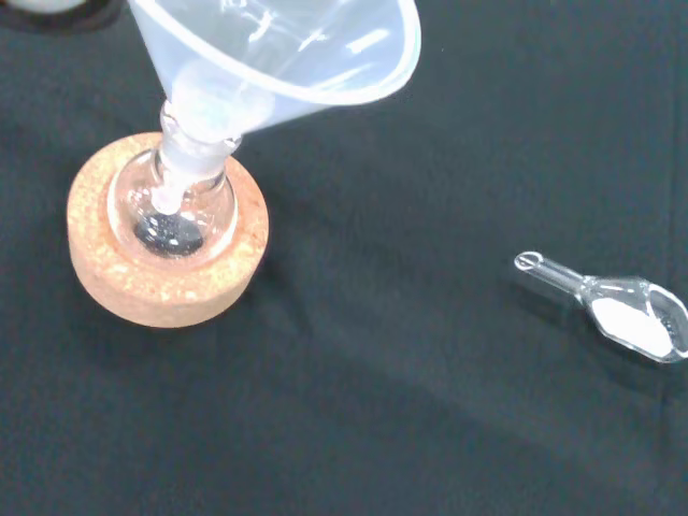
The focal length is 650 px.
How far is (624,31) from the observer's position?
1.602ft

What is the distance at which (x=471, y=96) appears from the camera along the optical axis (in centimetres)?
40.3

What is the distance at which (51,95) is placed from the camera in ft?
1.00

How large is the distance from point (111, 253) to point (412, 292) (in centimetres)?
14.5

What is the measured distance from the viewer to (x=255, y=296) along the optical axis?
0.977 feet

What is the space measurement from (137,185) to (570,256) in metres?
0.24

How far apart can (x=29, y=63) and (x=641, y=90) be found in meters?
0.39

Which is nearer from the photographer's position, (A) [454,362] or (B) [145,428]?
(B) [145,428]

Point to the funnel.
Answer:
(281, 53)

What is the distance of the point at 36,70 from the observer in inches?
12.12

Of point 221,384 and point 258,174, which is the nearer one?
point 221,384

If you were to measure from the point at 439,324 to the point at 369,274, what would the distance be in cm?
4.3

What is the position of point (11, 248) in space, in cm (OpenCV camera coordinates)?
(-13.7, -0.4, 27.0)

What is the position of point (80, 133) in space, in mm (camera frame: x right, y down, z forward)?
(-122, -57, 302)

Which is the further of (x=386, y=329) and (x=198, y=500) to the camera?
(x=386, y=329)

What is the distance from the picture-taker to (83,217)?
10.07 inches

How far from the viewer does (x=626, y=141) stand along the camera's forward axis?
1.427 ft

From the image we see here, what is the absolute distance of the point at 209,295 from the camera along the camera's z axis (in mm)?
261
